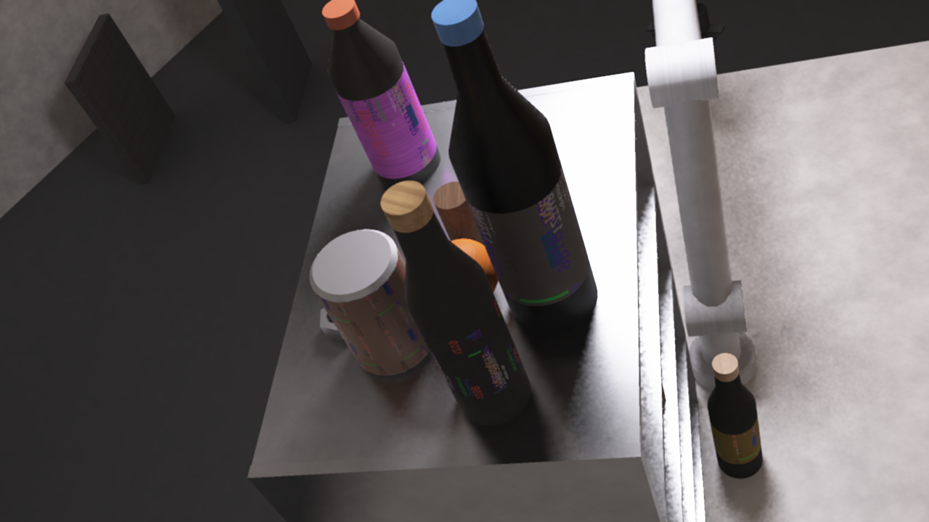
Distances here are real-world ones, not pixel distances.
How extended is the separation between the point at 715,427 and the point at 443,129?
1.778 ft

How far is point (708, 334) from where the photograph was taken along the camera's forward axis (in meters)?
1.370

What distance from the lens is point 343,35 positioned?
889mm

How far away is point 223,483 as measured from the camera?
2.506 meters

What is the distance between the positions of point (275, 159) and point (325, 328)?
248.1cm

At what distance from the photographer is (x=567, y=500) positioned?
80.3cm

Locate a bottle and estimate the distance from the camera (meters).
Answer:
[734,420], 1.254 meters

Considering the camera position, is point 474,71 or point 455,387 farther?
point 455,387

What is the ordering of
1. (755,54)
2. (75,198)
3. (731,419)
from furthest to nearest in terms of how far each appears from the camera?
1. (75,198)
2. (755,54)
3. (731,419)

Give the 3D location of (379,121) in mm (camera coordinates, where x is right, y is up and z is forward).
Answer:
(-78, 129, 936)

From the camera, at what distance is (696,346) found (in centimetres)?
146.9

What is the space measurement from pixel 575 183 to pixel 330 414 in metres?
0.309

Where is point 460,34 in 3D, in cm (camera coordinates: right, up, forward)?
(-0.3, 14.3, 63.7)

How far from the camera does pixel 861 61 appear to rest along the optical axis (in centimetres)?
180.1

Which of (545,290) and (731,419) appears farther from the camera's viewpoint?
(731,419)

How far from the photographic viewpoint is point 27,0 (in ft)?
11.021

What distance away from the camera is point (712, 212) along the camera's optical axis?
1271mm

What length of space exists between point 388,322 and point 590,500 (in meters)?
0.213
